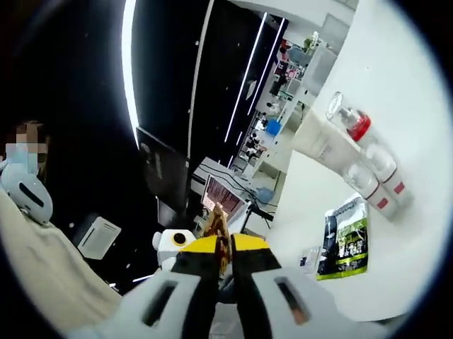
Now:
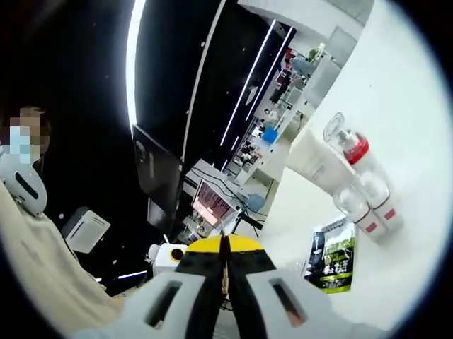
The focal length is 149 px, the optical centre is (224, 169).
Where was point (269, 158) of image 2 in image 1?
[274, 150]
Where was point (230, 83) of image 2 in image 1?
[229, 79]
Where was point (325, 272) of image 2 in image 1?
[341, 255]
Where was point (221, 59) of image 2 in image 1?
[217, 56]
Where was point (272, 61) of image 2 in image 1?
[267, 54]
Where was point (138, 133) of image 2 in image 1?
[142, 134]
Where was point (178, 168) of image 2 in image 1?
[184, 165]
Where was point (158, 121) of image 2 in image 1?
[161, 122]
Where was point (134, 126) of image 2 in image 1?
[137, 128]
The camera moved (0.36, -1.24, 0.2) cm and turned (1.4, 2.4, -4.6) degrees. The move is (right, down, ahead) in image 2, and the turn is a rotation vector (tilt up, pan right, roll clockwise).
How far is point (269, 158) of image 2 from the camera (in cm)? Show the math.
Same point in image 1: (274, 150)
Lens distortion: small
Without the rotation = (274, 150) rotated by (-1.4, -2.4, 4.6) degrees = (268, 158)
Parallax in x = 268 − 269 = -1 px, too small to triangulate
Depth by eye ≈ 281.6 cm
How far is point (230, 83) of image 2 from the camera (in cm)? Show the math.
Same point in image 1: (229, 79)
Lens distortion: too large to triangulate
Depth by eye ≈ 359.7 cm
